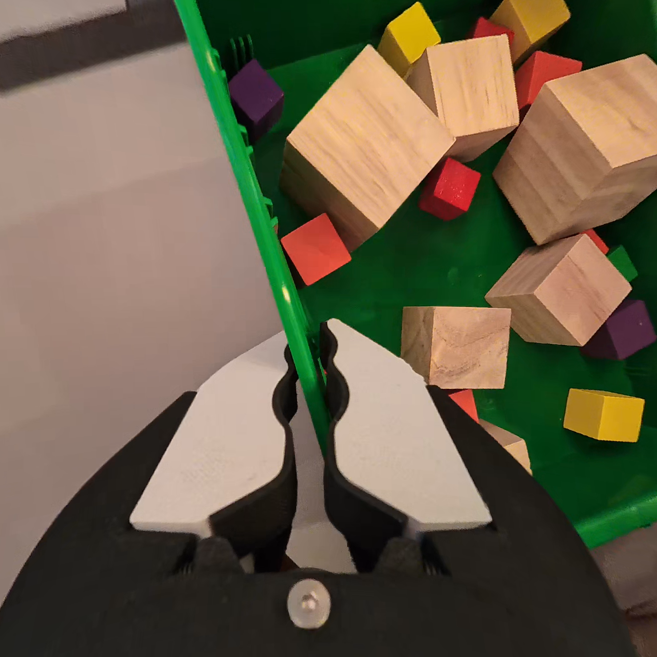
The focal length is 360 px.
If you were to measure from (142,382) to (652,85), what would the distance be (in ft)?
1.15

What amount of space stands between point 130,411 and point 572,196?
32.4 cm

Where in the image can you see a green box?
[254, 169]

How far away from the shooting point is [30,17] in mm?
325

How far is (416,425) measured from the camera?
0.08 m

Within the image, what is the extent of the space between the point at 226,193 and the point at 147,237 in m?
0.08

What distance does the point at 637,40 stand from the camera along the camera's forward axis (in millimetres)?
184

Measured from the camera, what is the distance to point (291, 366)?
4.36 inches

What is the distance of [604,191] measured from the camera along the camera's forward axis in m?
0.17

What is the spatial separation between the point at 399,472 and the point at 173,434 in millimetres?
50

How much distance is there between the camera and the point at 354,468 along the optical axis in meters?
0.07

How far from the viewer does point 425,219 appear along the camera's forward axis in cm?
20.7

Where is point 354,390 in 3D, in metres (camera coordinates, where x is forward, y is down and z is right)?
(0.092, 0.017, 0.006)

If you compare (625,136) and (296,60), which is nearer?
(625,136)

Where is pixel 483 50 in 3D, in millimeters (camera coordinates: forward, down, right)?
(171, -120, 67)

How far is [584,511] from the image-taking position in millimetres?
176

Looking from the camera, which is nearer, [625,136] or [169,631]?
[169,631]

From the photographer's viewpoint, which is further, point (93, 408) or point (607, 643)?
point (93, 408)
